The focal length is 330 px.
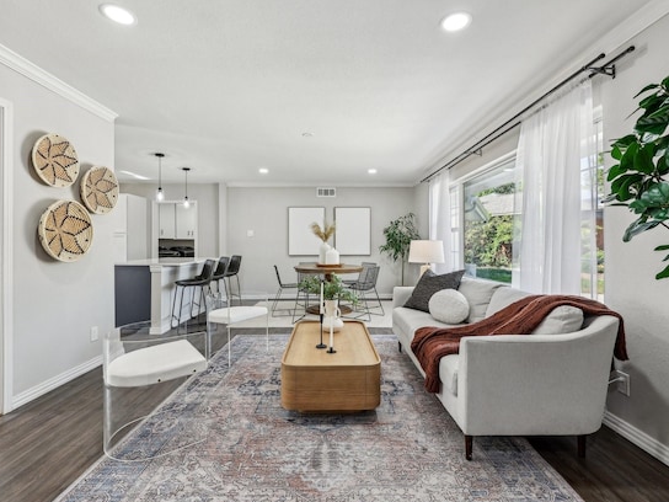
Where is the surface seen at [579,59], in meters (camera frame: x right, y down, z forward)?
(1.72, -1.34, 2.34)

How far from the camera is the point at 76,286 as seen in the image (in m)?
2.96

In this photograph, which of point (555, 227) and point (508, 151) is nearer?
point (555, 227)

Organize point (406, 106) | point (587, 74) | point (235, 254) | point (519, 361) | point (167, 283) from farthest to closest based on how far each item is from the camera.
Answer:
point (235, 254) > point (167, 283) > point (406, 106) > point (587, 74) > point (519, 361)

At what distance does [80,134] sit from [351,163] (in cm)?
351

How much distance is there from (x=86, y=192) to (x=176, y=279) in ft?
6.32

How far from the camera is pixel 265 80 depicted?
8.86ft

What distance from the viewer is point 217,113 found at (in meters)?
3.39

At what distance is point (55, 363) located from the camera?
2746mm

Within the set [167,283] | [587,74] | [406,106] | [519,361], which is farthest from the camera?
[167,283]

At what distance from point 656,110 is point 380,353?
117 inches

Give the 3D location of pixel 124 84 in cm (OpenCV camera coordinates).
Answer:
(-174, -138, 277)

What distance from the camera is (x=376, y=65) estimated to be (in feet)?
8.18

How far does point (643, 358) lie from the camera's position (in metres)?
1.90

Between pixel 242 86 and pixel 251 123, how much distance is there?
861 mm

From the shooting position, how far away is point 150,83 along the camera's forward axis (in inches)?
108

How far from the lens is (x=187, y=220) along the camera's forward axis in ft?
23.4

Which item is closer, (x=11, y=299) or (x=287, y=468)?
(x=287, y=468)

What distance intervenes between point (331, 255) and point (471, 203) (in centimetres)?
210

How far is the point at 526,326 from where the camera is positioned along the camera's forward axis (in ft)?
6.47

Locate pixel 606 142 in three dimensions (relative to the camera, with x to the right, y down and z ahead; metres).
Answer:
(1.74, -0.70, 2.14)

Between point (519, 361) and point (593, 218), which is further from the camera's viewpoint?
point (593, 218)

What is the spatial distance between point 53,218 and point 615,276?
4.03m
